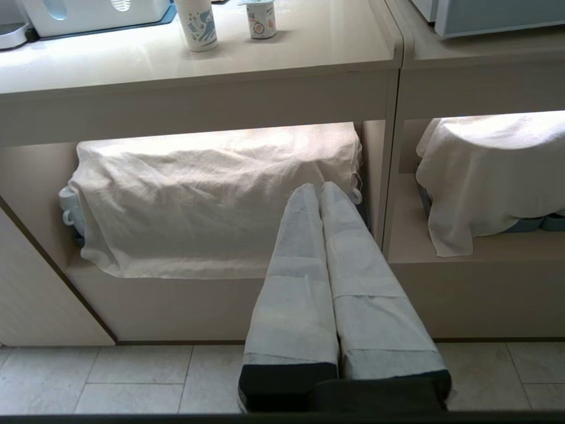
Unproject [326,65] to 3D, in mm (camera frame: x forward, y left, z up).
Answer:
(584, -68, 223)

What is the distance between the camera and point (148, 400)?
115.3 centimetres

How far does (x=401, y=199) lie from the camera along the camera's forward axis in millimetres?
1061

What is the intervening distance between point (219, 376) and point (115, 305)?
1.252 feet

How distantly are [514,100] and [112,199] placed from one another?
89.1 cm

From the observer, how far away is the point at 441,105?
62.5 centimetres

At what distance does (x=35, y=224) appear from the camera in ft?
3.008

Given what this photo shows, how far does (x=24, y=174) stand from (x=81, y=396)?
28.71 inches

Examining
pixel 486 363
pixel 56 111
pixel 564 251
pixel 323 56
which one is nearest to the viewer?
pixel 323 56

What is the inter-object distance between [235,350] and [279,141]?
0.694 metres

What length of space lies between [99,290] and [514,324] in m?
1.166

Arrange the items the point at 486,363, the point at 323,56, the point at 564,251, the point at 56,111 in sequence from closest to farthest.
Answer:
the point at 323,56, the point at 56,111, the point at 564,251, the point at 486,363

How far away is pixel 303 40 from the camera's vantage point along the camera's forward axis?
0.669 m

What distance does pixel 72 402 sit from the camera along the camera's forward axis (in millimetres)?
1172

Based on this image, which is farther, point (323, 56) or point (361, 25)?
point (361, 25)

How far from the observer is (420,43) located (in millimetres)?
608

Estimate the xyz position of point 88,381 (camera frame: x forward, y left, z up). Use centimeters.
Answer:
(121.2, 61.8, -54.0)

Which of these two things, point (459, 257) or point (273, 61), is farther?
point (459, 257)

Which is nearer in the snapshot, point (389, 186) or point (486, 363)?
point (389, 186)

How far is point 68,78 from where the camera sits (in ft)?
2.179

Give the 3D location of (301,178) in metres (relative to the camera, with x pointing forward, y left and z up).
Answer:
(0.875, -0.044, 0.075)

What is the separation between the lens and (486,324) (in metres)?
1.082

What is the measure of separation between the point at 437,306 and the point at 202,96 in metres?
0.817
